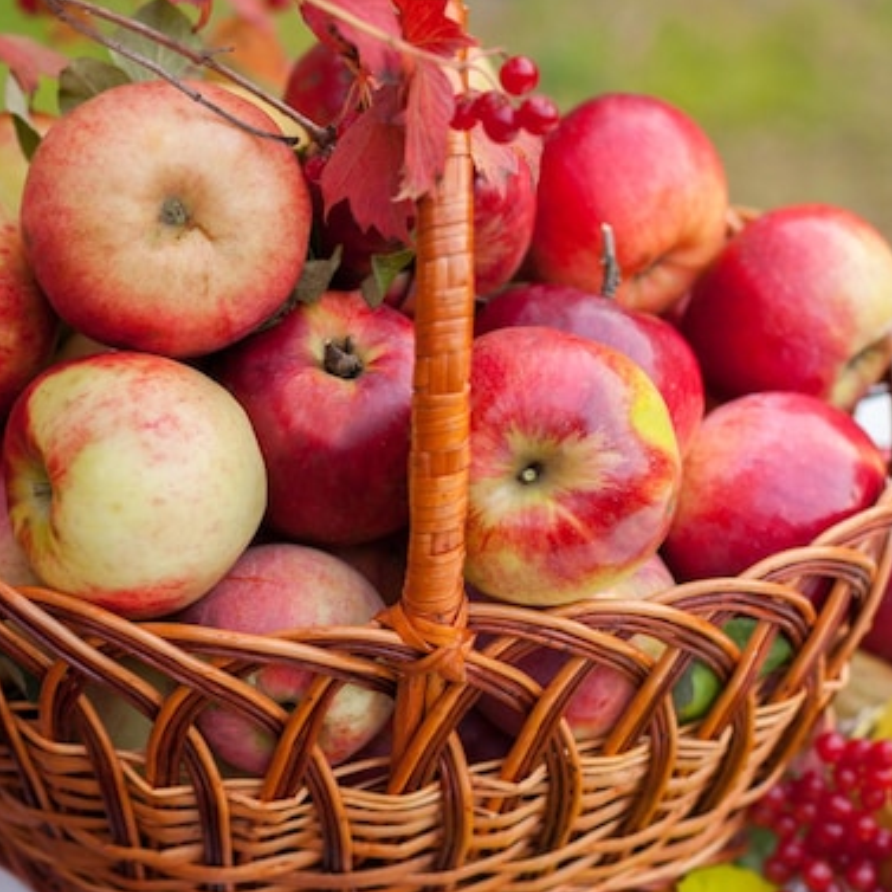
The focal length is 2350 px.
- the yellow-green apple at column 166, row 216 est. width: 7.6 centimetres.
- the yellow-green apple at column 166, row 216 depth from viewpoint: 66.5 centimetres.
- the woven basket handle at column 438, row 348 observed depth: 59.4 centimetres.
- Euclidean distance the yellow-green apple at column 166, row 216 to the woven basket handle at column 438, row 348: 11.0 centimetres.
